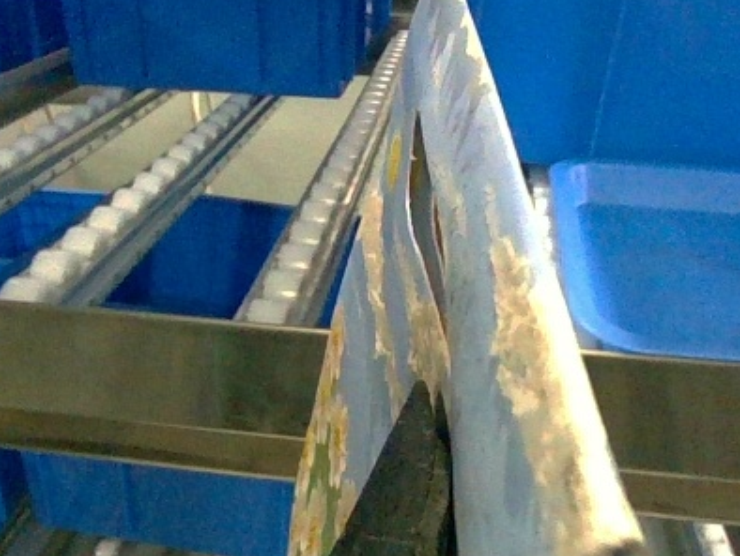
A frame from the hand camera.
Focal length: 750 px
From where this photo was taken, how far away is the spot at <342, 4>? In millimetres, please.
approximately 763 mm
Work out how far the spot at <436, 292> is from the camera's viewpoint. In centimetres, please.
approximately 11.2 cm
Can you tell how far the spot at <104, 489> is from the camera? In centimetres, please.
approximately 87.0 cm
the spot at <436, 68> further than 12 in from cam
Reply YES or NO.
NO
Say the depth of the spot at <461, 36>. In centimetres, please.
approximately 12.6 cm
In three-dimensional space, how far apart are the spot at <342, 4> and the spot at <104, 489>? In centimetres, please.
approximately 60.0 cm
